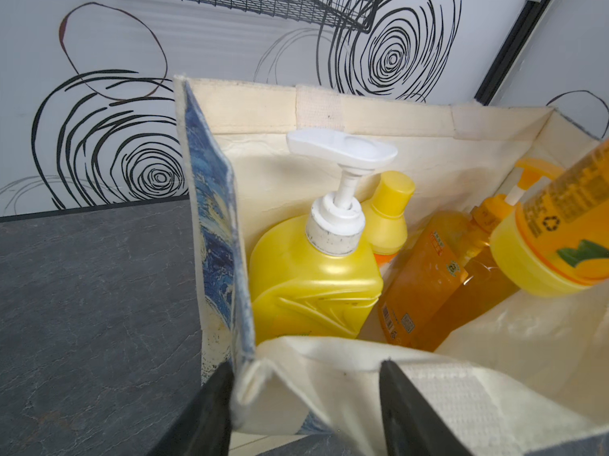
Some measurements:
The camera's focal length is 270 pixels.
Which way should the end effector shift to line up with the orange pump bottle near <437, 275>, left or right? The orange pump bottle near <437, 275> is positioned to the gripper's right.
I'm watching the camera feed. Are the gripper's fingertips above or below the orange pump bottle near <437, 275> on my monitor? In the image, the gripper's fingertips are below the orange pump bottle near <437, 275>.
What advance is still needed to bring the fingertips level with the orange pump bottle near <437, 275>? To be level with the orange pump bottle near <437, 275>, the gripper must still advance 6.3 in.
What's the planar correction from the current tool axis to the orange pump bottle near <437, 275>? To center the orange pump bottle near <437, 275> on the tool axis, the gripper moves 5.3 in right and 3.4 in down.
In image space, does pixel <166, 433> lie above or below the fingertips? In the 2D image, pixel <166, 433> is below the fingertips.
